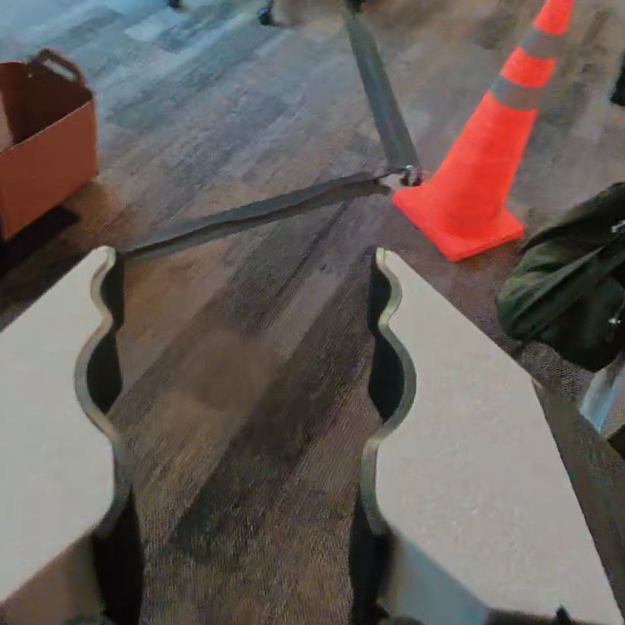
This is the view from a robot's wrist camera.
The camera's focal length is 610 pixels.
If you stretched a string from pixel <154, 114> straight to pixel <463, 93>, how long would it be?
Approx. 48.6 in.
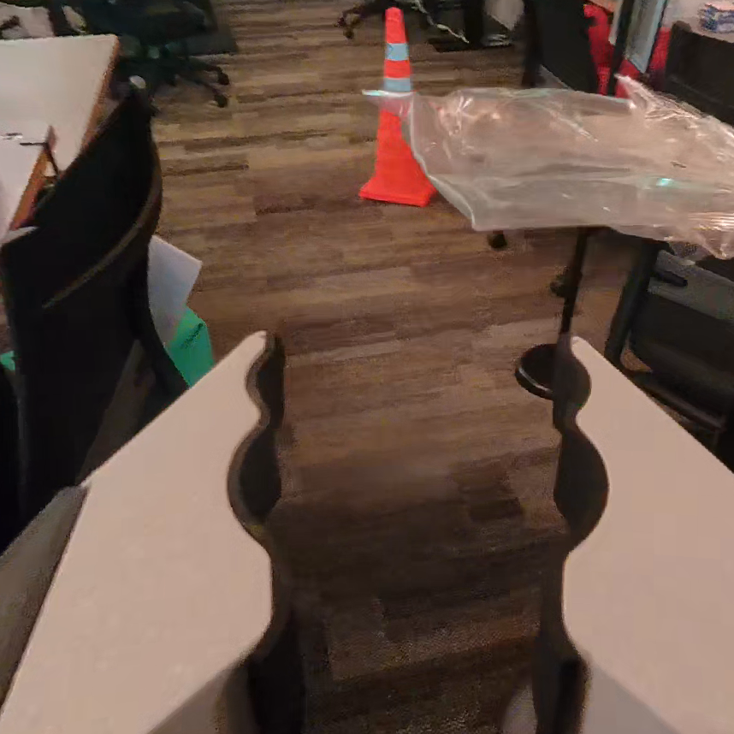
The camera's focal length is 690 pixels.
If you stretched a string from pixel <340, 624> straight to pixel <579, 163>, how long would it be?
Approx. 50.7 in.
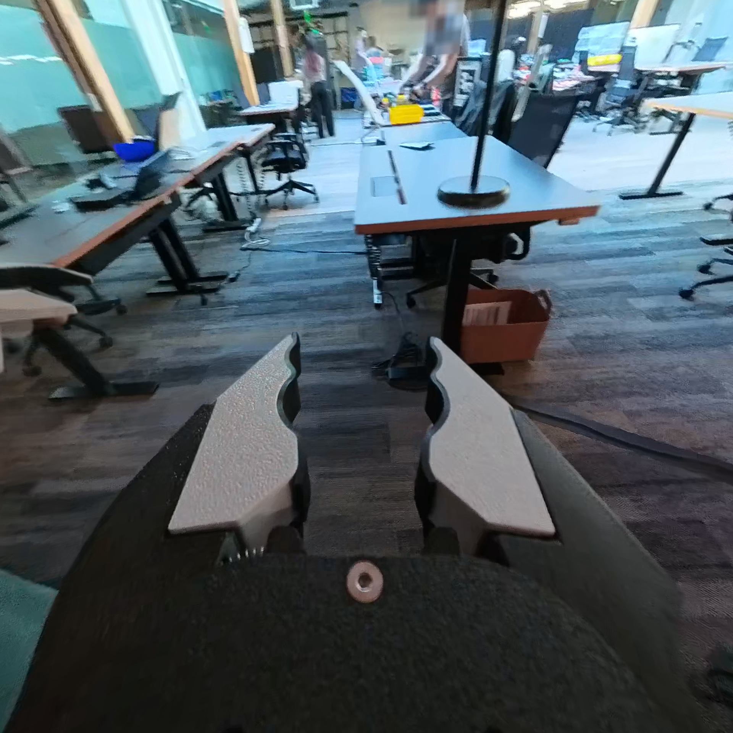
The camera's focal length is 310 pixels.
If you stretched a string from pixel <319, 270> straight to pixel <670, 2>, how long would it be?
Approx. 302.6 in.
